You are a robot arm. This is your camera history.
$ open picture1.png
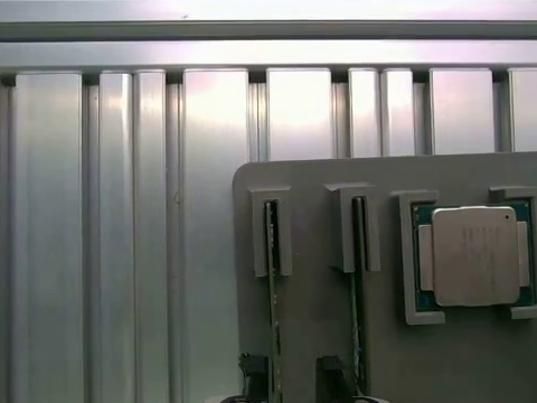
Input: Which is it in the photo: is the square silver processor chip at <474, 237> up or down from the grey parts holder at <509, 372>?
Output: up
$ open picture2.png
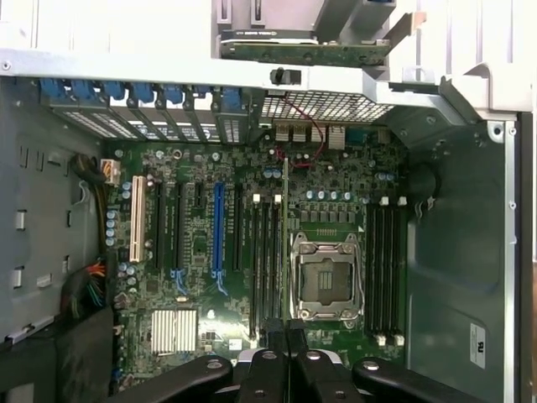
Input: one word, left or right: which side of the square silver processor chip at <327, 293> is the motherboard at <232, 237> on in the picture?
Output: left
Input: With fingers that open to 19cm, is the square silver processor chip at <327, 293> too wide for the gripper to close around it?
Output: No.
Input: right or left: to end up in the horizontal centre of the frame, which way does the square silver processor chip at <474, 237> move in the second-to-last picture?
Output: left
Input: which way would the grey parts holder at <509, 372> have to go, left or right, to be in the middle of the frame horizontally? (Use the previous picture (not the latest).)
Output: left
